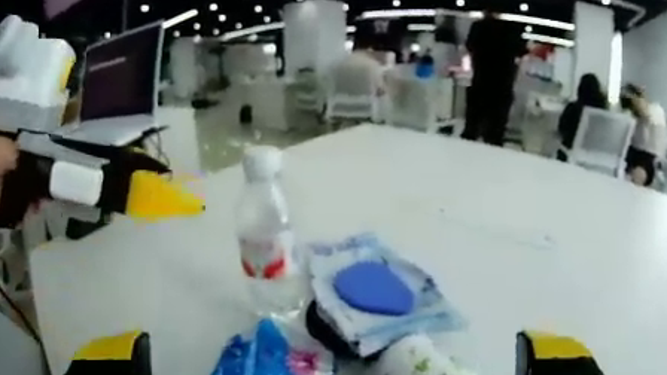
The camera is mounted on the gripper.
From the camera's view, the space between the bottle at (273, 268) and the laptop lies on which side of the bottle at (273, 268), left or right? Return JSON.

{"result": "left"}

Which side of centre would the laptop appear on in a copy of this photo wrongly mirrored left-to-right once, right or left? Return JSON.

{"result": "right"}

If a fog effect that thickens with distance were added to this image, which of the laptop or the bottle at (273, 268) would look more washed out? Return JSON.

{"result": "the laptop"}

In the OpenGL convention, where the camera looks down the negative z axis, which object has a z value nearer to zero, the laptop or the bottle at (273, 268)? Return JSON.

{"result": "the bottle"}

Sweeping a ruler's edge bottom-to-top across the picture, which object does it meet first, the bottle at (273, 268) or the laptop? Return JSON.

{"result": "the bottle"}

